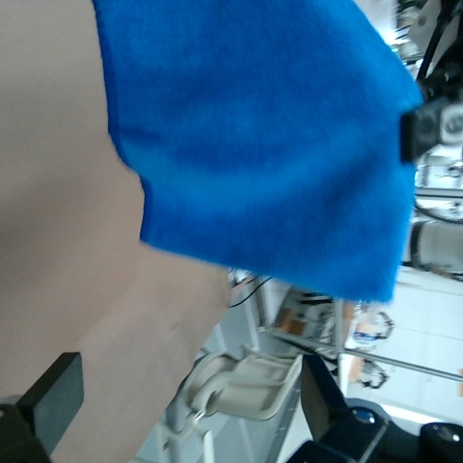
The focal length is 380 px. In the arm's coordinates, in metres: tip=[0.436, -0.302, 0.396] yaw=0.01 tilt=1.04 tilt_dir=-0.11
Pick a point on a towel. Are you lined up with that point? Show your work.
Towel: at (256, 110)
Where the gripper would land if lowered straight down: left of the picture
Gap right in the picture ~ 0.031 m
Gap up in the picture ~ 0.114 m
Picture right, in the arm's axes = (cos(yaw), sin(yaw)) = (cos(0.01), sin(0.01)) = (1.000, 0.010)
Picture up, in the arm's axes = (-sin(yaw), cos(yaw)) = (-0.010, 1.000)
Move = gap right * picture right + gap up * picture up = 0.031 * (1.000, 0.010) + 0.114 * (-0.010, 1.000) = (0.030, 0.114) m
Goal = tip + move = (0.436, -0.302) + (0.030, 0.114) = (0.466, -0.188) m
Length of the move = sqrt(0.030**2 + 0.114**2) = 0.118 m
Lined up (within 0.02 m)? 0.118 >= 0.02, so no
